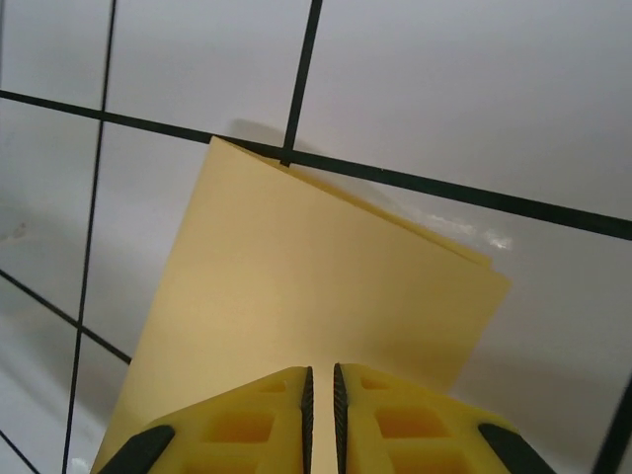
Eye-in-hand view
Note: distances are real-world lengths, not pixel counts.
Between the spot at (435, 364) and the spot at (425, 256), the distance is 3 centimeters.
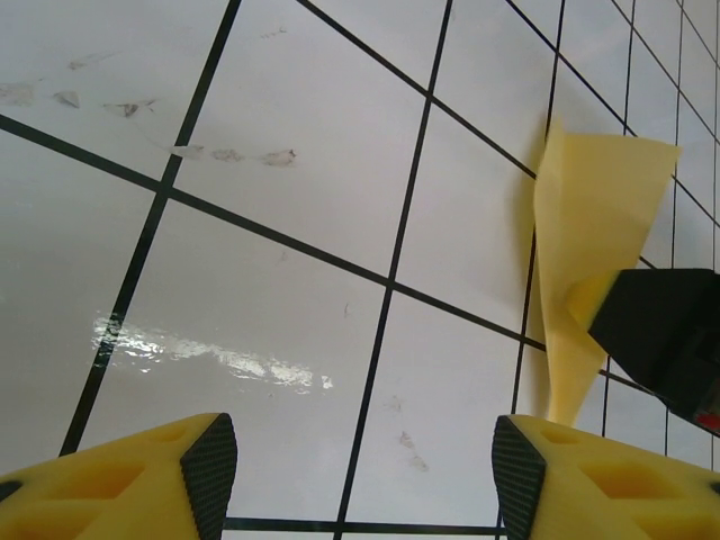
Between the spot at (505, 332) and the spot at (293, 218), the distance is 14 centimeters.
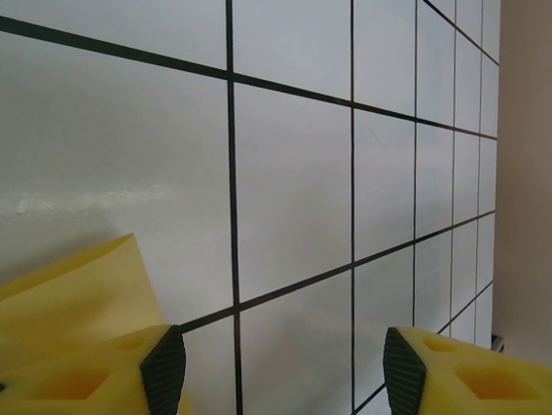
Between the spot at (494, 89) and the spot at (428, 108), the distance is 24 centimeters.
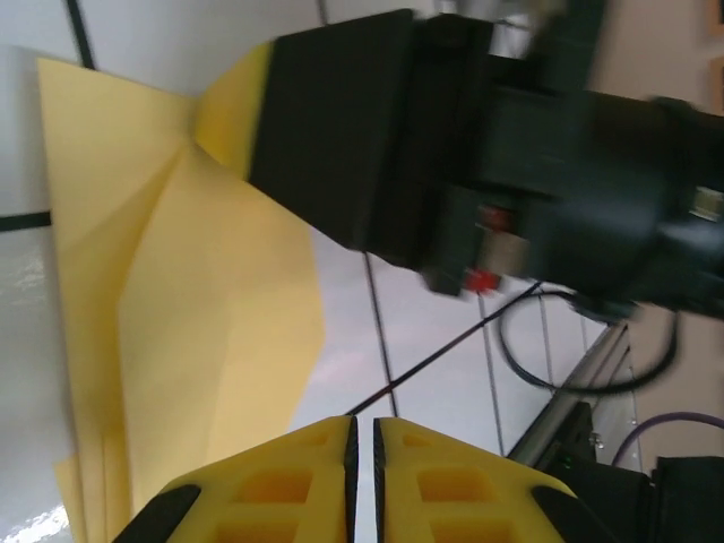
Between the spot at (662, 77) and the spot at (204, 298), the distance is 56 centimeters.
